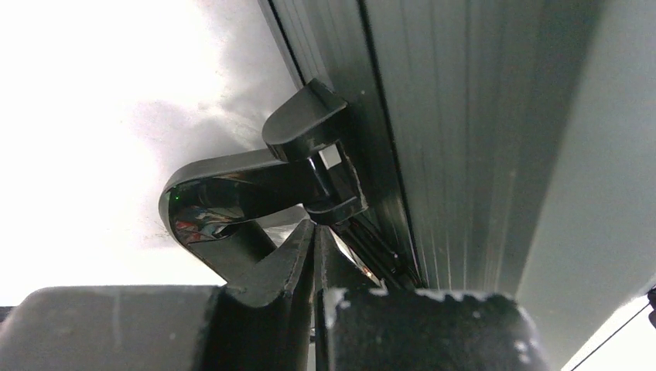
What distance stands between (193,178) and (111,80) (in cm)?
3.2

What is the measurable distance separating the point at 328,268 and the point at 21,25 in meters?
0.09

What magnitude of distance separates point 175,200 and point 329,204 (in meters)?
0.05

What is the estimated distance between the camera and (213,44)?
0.09 metres

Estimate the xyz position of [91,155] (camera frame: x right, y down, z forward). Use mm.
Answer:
(-65, -10, 93)

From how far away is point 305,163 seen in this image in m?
0.09

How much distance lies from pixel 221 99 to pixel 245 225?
0.138 ft

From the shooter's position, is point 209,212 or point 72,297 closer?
point 72,297

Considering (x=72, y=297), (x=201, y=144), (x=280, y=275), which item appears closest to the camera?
(x=72, y=297)

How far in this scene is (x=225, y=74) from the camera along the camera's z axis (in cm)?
9.7

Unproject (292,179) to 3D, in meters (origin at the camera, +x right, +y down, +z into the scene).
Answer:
(-0.010, -0.003, 0.097)

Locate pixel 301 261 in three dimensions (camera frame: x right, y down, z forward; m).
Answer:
(-0.007, 0.021, 0.097)

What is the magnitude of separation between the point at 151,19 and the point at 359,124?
5.7 cm

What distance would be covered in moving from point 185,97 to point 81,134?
0.03m

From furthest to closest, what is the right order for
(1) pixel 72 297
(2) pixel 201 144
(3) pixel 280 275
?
(2) pixel 201 144
(3) pixel 280 275
(1) pixel 72 297

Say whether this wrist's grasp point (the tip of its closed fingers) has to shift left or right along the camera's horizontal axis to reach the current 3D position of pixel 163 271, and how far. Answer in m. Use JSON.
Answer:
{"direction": "left", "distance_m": 0.058}

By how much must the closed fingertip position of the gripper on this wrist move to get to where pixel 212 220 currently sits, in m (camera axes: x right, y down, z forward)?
(-0.031, -0.007, -0.044)

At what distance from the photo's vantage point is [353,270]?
0.294 ft

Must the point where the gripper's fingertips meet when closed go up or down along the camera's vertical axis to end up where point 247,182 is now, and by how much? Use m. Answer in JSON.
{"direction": "up", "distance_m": 0.019}

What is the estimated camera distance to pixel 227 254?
117 mm

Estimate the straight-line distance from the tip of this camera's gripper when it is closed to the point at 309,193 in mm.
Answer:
51

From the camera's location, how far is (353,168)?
0.10 meters

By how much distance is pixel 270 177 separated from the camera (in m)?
0.10

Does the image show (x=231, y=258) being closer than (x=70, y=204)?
No

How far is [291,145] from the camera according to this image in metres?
0.09

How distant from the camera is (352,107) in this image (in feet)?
0.27

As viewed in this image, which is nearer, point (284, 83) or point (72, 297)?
point (72, 297)
